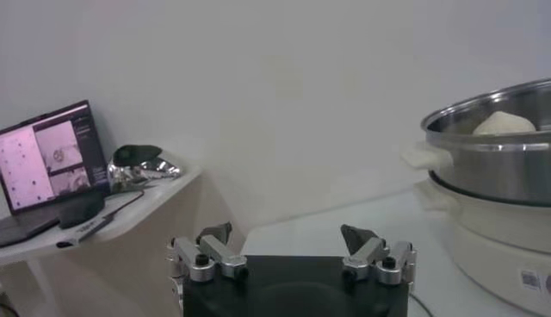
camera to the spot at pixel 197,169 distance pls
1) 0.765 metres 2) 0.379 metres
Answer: 1)
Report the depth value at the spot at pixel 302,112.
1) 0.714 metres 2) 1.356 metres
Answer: 1)
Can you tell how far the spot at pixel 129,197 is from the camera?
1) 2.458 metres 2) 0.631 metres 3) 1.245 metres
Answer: 2)
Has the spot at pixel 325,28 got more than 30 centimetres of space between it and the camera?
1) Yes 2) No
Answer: 1)
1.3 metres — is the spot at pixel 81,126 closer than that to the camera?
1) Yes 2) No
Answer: 1)
